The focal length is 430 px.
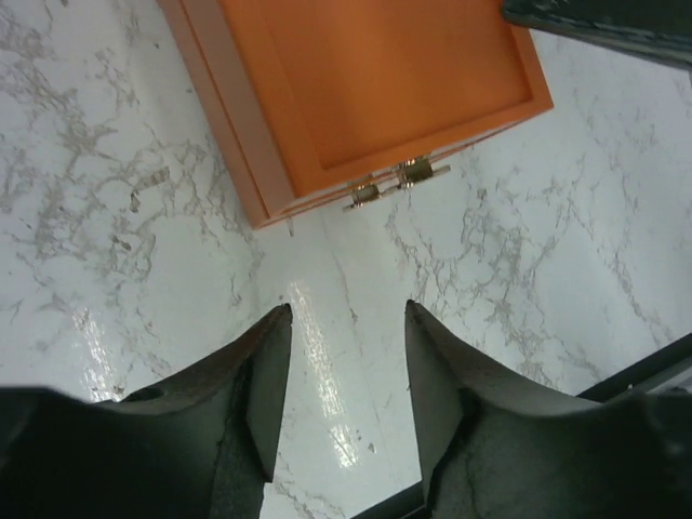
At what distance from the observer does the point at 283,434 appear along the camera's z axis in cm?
32.7

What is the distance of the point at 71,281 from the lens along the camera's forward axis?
0.914 ft

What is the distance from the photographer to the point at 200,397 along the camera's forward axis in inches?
2.83

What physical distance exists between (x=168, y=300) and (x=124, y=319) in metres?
0.030

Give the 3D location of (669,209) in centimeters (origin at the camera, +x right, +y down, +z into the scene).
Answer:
(37.9, -6.2, 50.0)

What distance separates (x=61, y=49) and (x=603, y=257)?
0.520 m

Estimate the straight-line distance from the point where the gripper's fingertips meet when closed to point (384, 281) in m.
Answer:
0.214

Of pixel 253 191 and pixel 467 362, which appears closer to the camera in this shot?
pixel 467 362

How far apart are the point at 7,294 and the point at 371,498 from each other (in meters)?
0.306

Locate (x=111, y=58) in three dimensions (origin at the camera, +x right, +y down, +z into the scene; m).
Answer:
(-0.167, -0.141, 0.292)

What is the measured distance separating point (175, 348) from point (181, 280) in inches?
1.91

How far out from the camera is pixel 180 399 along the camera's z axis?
70 millimetres

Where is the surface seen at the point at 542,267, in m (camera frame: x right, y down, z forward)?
(0.192, 0.006, 0.426)

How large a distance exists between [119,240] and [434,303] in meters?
0.255

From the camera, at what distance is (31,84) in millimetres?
274

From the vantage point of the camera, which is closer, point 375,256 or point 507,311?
point 375,256

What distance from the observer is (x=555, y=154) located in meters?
0.437

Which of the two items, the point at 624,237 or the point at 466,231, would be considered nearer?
the point at 466,231

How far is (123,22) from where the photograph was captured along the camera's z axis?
0.295 meters

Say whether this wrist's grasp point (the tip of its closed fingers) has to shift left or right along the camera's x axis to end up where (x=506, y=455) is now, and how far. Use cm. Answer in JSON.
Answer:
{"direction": "right", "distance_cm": 2.2}

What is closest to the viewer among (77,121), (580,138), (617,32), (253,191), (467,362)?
(467,362)

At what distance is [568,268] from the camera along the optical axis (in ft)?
1.437

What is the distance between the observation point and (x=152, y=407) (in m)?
0.064

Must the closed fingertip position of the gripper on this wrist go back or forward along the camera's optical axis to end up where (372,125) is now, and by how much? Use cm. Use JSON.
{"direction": "forward", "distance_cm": 5.2}

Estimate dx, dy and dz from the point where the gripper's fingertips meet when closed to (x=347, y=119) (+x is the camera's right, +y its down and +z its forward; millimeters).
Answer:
(0, -84, 47)

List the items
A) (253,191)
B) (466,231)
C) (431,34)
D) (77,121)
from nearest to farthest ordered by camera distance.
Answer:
1. (431,34)
2. (253,191)
3. (77,121)
4. (466,231)

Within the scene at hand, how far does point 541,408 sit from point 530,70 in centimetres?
22.5
